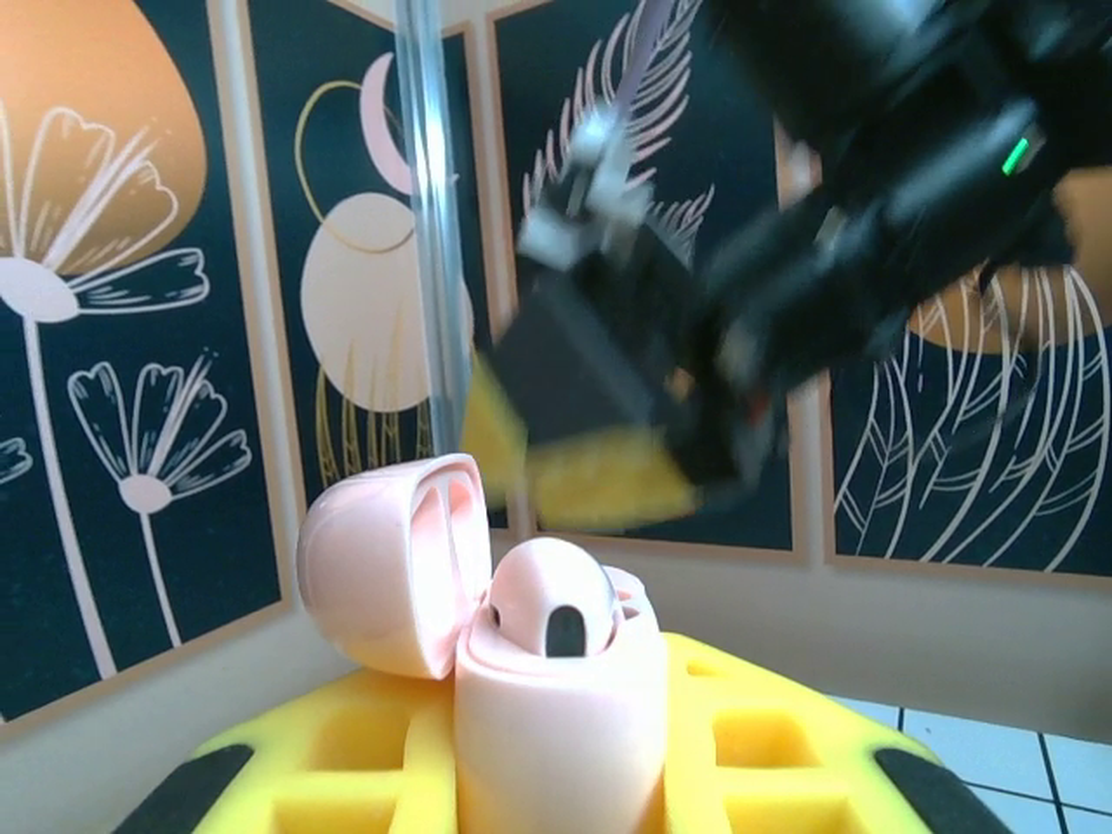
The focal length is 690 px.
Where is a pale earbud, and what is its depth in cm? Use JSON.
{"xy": [553, 600], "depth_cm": 6.5}
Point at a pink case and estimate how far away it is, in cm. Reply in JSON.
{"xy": [562, 737], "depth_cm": 5.8}
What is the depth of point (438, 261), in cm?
84.7
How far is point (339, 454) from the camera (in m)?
0.739
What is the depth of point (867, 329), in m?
0.212
